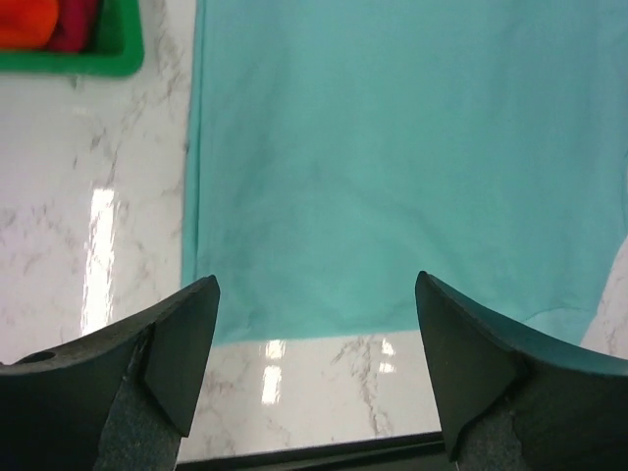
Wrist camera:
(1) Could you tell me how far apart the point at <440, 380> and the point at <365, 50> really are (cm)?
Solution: About 33.0 centimeters
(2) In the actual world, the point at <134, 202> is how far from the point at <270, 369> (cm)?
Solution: About 19.6 centimeters
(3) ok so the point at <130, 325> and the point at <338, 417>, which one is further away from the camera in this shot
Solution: The point at <338, 417>
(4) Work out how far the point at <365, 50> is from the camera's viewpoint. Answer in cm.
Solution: About 36.4 centimeters
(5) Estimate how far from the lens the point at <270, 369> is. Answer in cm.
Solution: About 37.0 centimeters
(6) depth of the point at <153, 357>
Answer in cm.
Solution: About 9.1 centimeters
